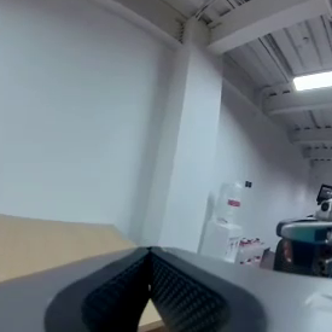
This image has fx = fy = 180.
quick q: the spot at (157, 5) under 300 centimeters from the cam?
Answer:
Yes.
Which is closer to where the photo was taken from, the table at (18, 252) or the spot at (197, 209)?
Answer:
The table at (18, 252), it seems.
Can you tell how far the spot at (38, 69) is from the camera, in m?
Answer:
The camera is 0.938 meters from the spot at (38, 69).
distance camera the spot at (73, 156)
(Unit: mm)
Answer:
Close to 1151 millimeters.
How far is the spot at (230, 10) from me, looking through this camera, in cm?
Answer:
I'd say 144.3 centimeters.
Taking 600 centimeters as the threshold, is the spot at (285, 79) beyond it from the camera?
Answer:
No.
